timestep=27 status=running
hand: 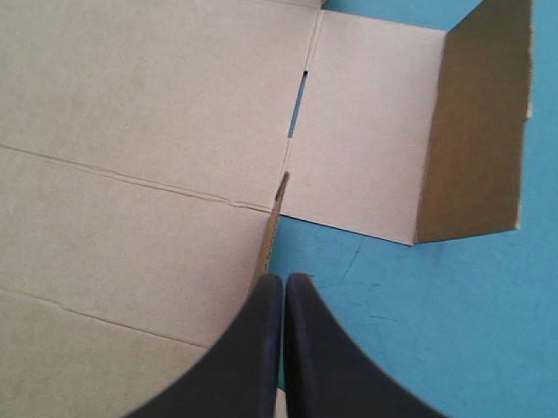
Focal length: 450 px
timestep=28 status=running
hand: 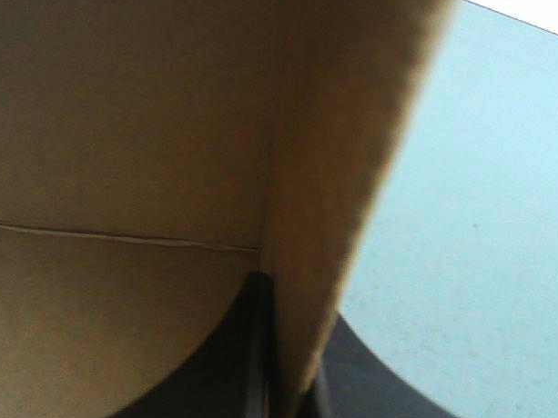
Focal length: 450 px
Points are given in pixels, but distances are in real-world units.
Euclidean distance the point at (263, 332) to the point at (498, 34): 34 centimetres
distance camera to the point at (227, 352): 8 centimetres
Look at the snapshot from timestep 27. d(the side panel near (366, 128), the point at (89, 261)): 23 centimetres
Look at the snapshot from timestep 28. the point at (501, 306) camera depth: 22 centimetres
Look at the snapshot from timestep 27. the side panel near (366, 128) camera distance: 35 centimetres
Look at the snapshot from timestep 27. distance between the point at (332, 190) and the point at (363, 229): 4 centimetres
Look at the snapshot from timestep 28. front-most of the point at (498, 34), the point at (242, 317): the point at (242, 317)
